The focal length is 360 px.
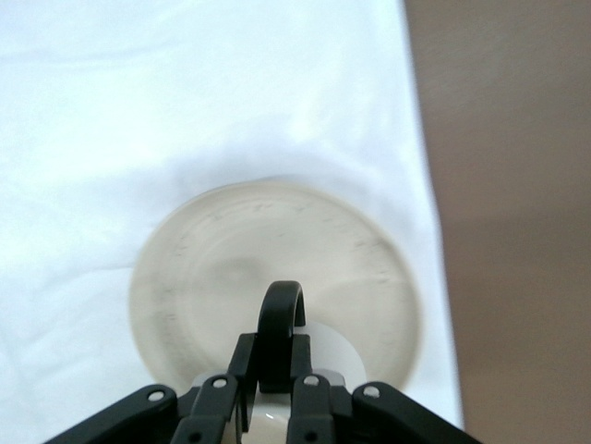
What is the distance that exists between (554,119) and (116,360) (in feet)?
1.32

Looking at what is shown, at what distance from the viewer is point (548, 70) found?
9.31 inches

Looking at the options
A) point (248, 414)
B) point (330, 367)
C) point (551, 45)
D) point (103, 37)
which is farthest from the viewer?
point (103, 37)

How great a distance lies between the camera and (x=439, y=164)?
10.19 inches

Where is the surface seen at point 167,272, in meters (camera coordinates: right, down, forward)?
(-0.105, 0.039, 0.287)

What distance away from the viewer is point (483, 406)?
0.31 metres

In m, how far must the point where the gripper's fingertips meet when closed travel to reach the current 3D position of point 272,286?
0.03

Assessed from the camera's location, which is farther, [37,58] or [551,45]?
[37,58]

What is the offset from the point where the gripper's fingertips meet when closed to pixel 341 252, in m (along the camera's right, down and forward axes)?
(0.044, -0.037, 0.110)

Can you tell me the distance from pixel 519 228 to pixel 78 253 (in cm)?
35.5

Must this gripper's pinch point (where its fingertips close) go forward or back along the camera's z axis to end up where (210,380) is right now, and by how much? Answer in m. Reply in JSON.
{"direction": "back", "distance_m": 0.045}

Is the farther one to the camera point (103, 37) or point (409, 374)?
point (409, 374)

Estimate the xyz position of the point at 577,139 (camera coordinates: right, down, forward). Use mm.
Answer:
(194, -58, 245)

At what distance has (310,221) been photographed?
26.9cm

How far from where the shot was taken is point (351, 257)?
27.3 cm

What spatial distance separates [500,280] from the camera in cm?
27.6

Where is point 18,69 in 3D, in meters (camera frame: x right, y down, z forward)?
(-0.210, -0.115, 0.267)

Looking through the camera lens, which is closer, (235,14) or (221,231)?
(235,14)

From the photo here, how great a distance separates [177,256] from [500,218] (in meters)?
0.25

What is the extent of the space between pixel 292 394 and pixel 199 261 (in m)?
0.19

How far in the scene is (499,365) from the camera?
0.968 feet

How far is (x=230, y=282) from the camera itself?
289mm

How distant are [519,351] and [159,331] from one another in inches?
11.73

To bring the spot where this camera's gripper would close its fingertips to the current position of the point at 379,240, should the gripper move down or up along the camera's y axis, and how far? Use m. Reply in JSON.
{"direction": "up", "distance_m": 0.047}

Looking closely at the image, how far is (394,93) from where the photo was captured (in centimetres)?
24.6

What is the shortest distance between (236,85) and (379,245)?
0.16 metres

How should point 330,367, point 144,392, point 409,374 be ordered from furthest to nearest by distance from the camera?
point 409,374 → point 330,367 → point 144,392
